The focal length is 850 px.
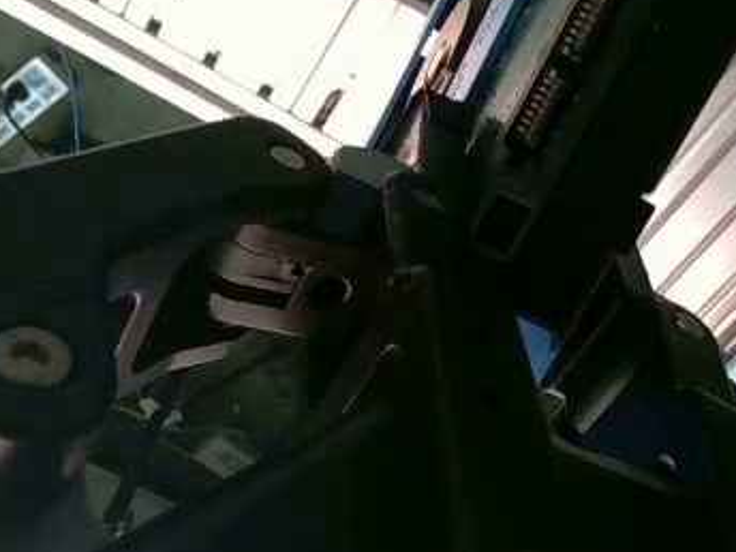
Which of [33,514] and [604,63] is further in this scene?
[604,63]

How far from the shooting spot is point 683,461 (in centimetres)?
9.3

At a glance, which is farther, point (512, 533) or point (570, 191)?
point (570, 191)

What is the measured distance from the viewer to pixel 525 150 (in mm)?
119

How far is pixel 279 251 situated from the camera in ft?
0.358

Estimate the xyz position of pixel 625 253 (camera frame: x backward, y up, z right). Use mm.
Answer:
(-121, 3, 38)

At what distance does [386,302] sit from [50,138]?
1512 millimetres

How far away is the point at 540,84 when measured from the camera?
11.8cm

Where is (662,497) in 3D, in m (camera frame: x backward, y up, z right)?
(-0.086, -0.023, 0.030)

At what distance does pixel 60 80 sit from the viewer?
1.430 m

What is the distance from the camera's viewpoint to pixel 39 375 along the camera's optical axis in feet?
0.234

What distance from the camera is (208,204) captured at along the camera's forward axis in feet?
0.321

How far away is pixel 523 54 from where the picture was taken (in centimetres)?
13.4

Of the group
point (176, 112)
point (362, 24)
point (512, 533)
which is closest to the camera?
point (512, 533)

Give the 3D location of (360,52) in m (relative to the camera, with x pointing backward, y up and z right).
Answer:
(-0.542, 0.143, -0.004)

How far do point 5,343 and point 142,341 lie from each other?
0.028 m

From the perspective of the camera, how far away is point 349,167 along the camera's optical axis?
0.397 ft

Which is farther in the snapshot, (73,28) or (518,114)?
(73,28)

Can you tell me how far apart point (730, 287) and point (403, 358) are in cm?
58.5

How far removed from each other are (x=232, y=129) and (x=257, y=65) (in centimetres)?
46.2

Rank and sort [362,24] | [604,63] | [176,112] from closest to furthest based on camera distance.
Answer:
[604,63]
[362,24]
[176,112]

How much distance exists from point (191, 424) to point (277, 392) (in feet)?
0.683

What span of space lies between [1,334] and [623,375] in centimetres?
7.9
